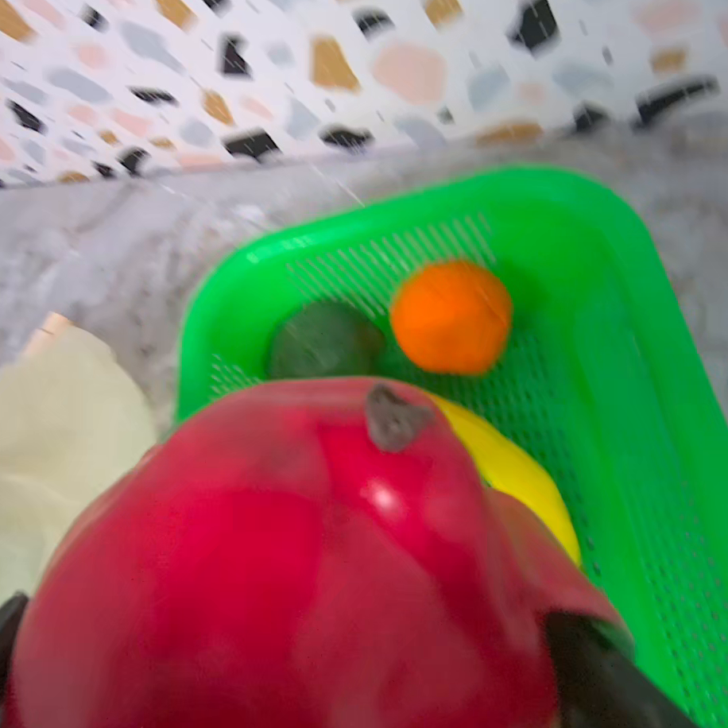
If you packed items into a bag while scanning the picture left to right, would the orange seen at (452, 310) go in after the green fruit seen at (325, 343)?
yes

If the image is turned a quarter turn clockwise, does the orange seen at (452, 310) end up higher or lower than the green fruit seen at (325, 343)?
lower

